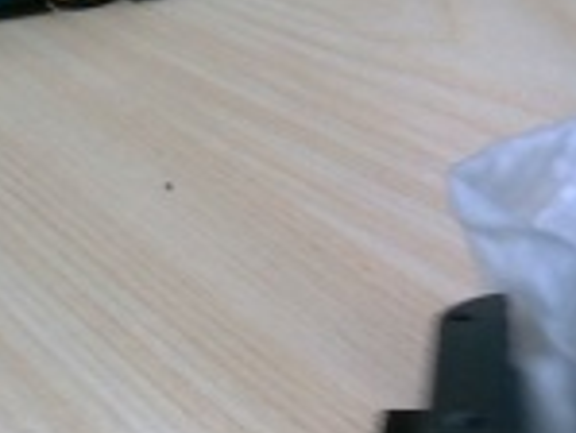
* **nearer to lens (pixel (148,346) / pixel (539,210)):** pixel (539,210)
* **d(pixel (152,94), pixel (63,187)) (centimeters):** 2.7
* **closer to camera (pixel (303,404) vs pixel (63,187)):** pixel (303,404)
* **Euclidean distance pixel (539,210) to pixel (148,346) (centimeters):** 8.4
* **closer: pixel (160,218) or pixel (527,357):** pixel (527,357)
